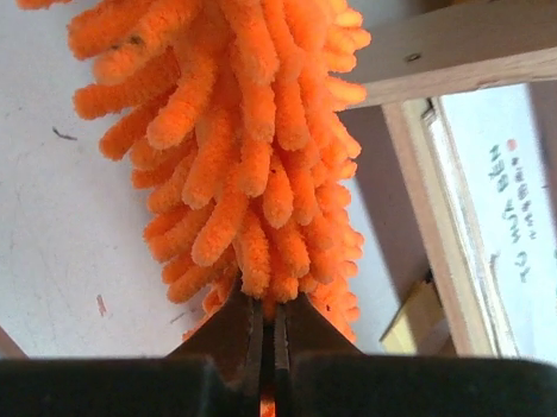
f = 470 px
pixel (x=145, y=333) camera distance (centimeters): 26
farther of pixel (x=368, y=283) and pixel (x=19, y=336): pixel (x=368, y=283)
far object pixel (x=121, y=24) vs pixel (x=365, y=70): pixel (x=365, y=70)
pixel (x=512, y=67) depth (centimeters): 17
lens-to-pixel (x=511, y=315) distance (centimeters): 26
